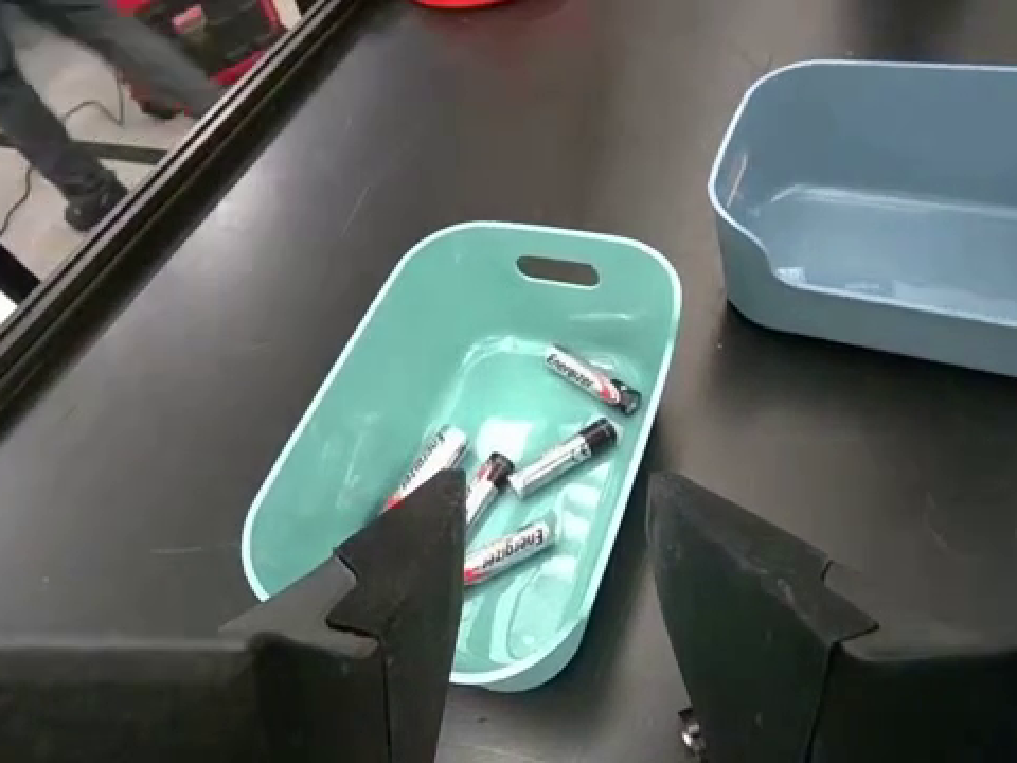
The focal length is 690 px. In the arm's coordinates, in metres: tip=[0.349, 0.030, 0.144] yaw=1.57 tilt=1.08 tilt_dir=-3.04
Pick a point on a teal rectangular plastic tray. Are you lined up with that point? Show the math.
Teal rectangular plastic tray: at (320, 499)
Going straight down, the gripper lands at: (615, 730)
Gap right in the image: about -0.086 m
Gap up in the image: about 0.066 m
Image right, in the arm's axes = (cos(yaw), sin(yaw)) = (cos(1.57), sin(1.57)) = (0.001, 1.000)
Image up, in the arm's axes = (-sin(yaw), cos(yaw)) = (-1.000, 0.001)
Move = gap right * image right + gap up * image up = -0.086 * (0.001, 1.000) + 0.066 * (-1.000, 0.001) = (-0.066, -0.086) m
Target = tip + move = (0.349, 0.030) + (-0.066, -0.086) = (0.283, -0.056) m
Length of the move = sqrt((-0.066)^2 + (-0.086)^2) = 0.108 m
Lined up (within 0.02 m)? 0.108 >= 0.02, so no
